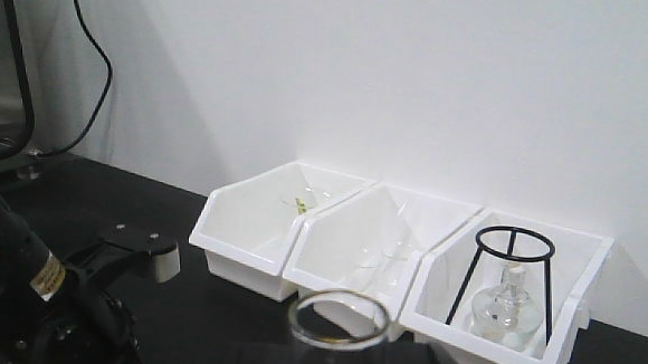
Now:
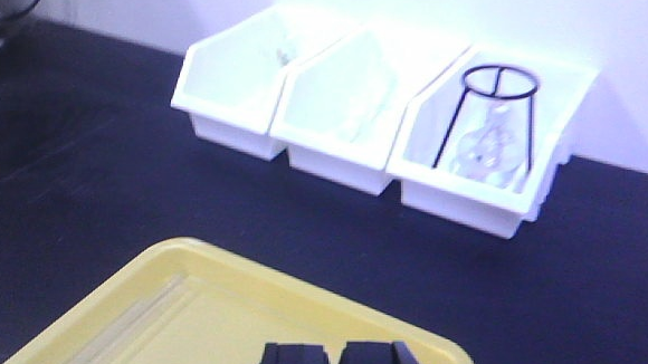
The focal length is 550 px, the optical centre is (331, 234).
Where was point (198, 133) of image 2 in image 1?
[211, 269]
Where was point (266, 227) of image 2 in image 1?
out of view
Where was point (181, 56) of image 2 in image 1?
[203, 199]
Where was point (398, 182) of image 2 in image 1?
[411, 334]
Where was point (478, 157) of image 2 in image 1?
[494, 316]
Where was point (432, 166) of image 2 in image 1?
[446, 322]
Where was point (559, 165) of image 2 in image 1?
[579, 330]
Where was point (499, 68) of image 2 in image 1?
[514, 230]
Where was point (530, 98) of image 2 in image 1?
[546, 262]
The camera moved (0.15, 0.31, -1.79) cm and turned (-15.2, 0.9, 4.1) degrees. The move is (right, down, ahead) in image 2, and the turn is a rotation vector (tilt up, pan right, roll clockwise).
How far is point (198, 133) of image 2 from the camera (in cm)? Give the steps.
Match in image 1: (211, 269)
Lens distortion: small
Without the rotation = (211, 269) rotated by (15.2, -0.9, -4.1) degrees = (197, 131)
Disparity in y = 131 - 133 = -2 px, too small to triangulate
Estimated depth ~ 76.7 cm
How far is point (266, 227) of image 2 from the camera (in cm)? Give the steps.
Match in image 1: out of view, so can't triangulate
Estimated depth ~ 61.4 cm
